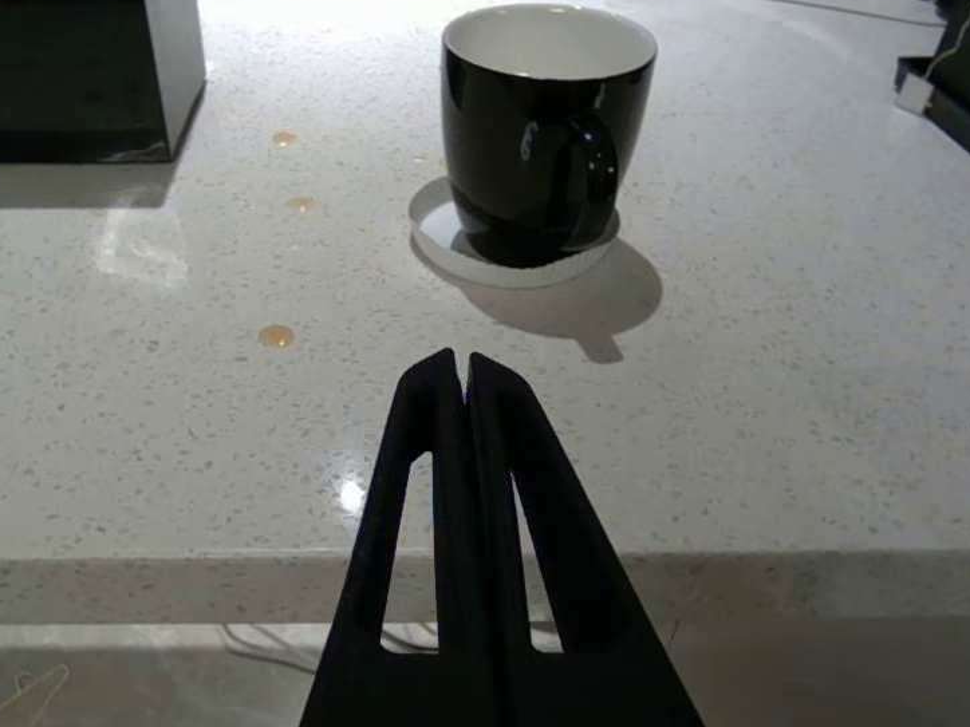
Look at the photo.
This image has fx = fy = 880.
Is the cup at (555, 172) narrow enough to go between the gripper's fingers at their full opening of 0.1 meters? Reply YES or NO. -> YES.
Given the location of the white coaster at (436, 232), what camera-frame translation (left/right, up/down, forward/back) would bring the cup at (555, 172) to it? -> Left: 0.044 meters; down: 0.008 meters; forward: 0.070 meters.
